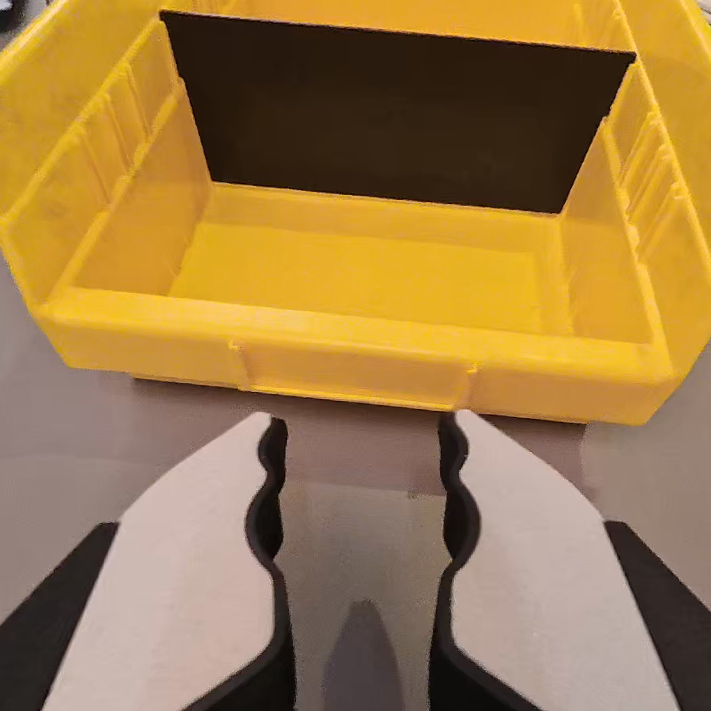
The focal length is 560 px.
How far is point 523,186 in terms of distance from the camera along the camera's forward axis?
299 mm

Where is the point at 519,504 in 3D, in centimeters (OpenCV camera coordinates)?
(2.8, 2.6, 9.2)

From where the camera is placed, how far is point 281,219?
304 millimetres

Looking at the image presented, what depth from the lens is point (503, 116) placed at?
0.904 ft

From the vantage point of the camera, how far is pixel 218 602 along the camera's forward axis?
7.3 cm

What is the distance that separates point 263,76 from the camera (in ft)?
0.909

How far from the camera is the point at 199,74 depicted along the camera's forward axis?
0.280 m

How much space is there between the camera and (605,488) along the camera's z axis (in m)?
0.201

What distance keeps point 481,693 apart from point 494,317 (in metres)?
0.211

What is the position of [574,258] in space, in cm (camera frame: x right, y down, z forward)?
(10.2, -4.0, 27.1)

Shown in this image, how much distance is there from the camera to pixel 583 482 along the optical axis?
20.3 centimetres

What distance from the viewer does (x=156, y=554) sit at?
0.082 metres

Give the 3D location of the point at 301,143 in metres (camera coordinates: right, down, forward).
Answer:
(-0.026, -0.096, 0.298)
